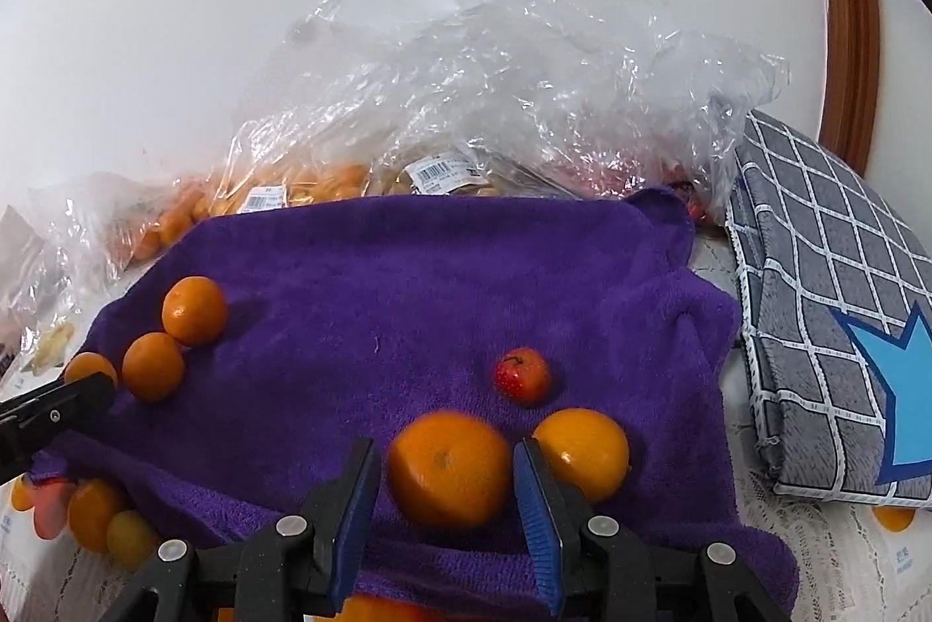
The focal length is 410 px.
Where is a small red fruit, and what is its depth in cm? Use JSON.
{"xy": [521, 375], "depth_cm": 15.5}
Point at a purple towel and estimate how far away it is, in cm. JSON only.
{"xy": [373, 293], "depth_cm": 23.1}
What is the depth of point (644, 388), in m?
0.153
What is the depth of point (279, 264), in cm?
26.7
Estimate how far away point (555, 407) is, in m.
0.160
